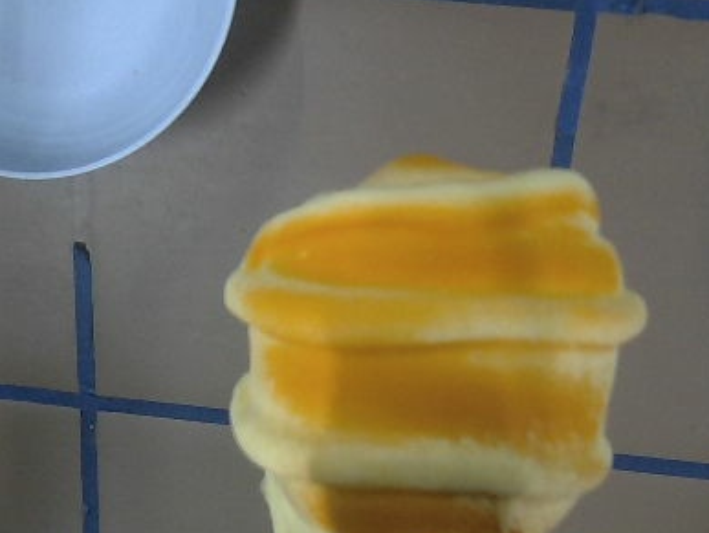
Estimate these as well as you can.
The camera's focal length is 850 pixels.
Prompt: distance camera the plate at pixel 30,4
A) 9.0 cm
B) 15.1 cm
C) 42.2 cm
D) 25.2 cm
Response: C) 42.2 cm

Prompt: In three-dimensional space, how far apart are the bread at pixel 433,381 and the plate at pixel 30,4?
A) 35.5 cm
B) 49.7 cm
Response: A) 35.5 cm

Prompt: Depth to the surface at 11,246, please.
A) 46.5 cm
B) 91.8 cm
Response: A) 46.5 cm

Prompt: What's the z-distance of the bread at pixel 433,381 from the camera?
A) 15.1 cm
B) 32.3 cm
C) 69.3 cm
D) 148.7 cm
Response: A) 15.1 cm

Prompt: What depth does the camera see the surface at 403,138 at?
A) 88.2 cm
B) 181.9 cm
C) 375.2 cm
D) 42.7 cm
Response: D) 42.7 cm

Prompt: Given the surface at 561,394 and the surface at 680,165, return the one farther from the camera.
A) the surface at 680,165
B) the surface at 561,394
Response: A) the surface at 680,165

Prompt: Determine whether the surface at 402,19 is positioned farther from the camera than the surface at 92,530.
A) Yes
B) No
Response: B) No

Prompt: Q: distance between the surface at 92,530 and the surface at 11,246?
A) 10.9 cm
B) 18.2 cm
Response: B) 18.2 cm

